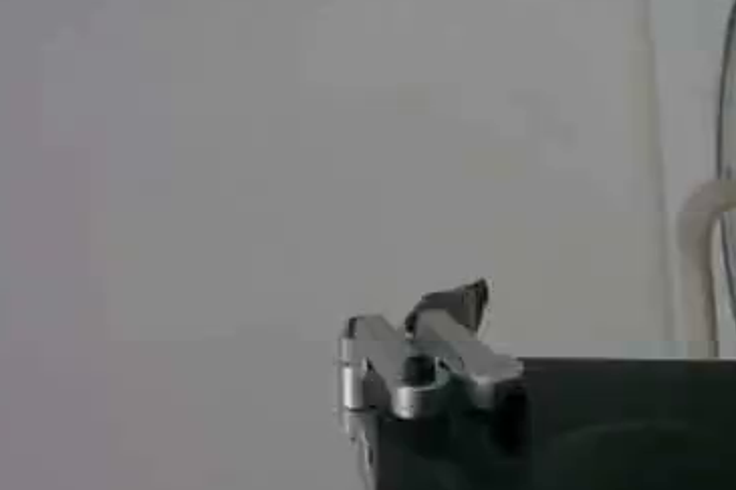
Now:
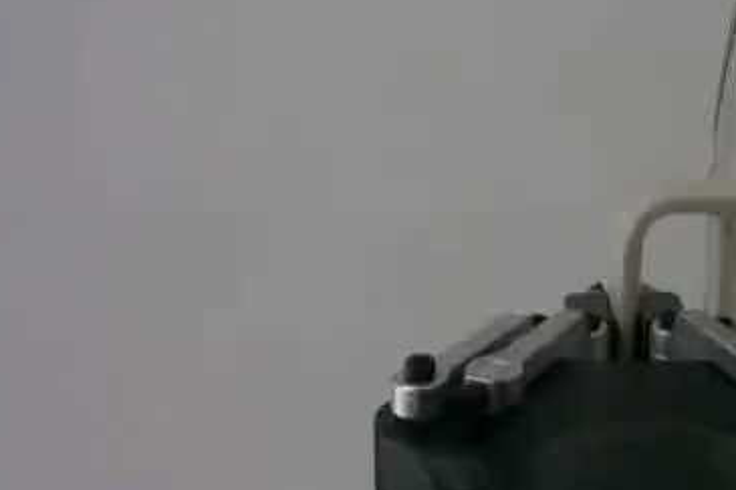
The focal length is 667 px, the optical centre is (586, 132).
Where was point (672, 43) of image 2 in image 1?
[167, 105]
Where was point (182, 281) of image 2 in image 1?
out of view
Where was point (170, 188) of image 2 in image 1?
out of view
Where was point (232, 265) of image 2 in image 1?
out of view
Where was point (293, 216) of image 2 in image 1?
out of view
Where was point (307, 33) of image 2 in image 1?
out of view
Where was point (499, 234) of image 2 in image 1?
out of view
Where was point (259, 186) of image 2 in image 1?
out of view
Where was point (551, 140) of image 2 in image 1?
[31, 238]
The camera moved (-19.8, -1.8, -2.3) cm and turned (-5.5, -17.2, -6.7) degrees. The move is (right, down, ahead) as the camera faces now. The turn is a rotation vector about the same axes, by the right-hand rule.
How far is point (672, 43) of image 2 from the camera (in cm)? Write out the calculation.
In image 1: (167, 105)
Lens distortion: small
With the camera's turn undone = (167, 105) rotated by (5.5, 17.2, 6.7) degrees = (413, 15)
Disparity in x = 413 - 672 = -259 px
Pixels from centre = 413 - 586 = -173 px
Depth = (focal length × move right - pixels from centre × move ahead) / disparity = (667 × (-19.8) - (-173) × (-2.3)) / (-259) = (-13206.6 - 397.9) / (-259) = -13604.5 / (-259) = 52.5 cm
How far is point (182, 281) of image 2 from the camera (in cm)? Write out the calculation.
In image 1: out of view, so can't triangulate
Depth ≈ 65.4 cm
